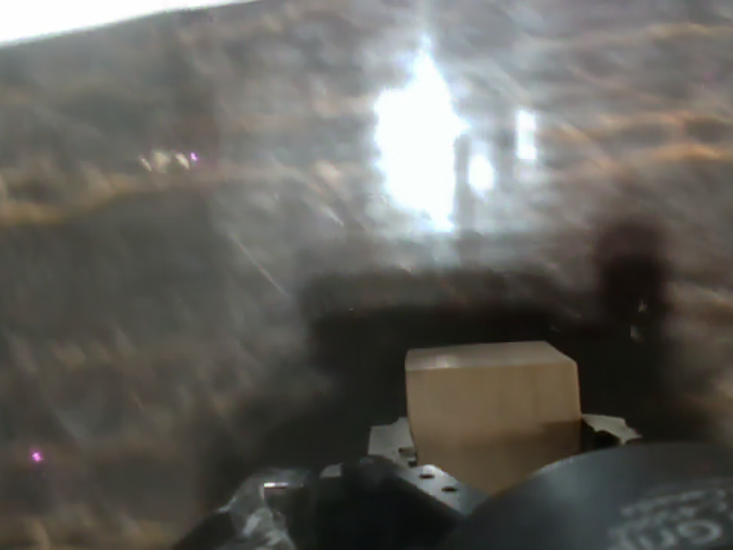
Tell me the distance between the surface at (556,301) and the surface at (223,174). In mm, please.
138 mm
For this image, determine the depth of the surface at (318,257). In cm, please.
27.0 cm
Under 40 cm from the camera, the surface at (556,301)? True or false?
True
